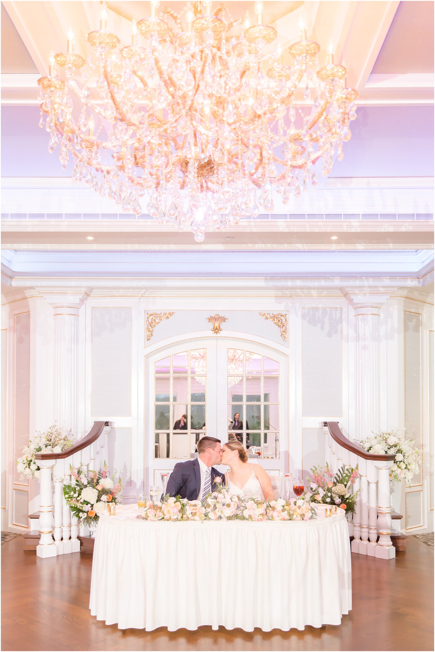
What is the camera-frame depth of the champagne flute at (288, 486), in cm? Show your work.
Edges: (288, 472), (286, 500)
Physical size parallel to the image plane ≈ 21.2 cm
Apparent size = √((288 − 286)² + (500 − 472)²) = 28 px
Focal length ≈ 540 px
Distance = focal length × physical size / apparent size = 540 × 21.2 / 28 = 408.9 cm
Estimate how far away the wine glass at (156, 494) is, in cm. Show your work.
Edges: (153, 485), (153, 505)
Physical size parallel to the image plane ≈ 14.0 cm
Apparent size = 505 − 485 = 20 px
Distance = focal length × physical size / apparent size = 540 × 14.0 / 20 = 378.0 cm
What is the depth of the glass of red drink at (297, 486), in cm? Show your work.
Edges: (298, 477), (298, 496)
Physical size parallel to the image plane ≈ 15.2 cm
Apparent size = 496 − 477 = 19 px
Distance = focal length × physical size / apparent size = 540 × 15.2 / 19 = 432.0 cm
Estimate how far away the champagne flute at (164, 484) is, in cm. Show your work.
Edges: (164, 473), (165, 495)
Physical size parallel to the image plane ≈ 18.5 cm
Apparent size = √((165 − 164)² + (495 − 473)²) = 22 px
Distance = focal length × physical size / apparent size = 540 × 18.5 / 22 = 454.1 cm
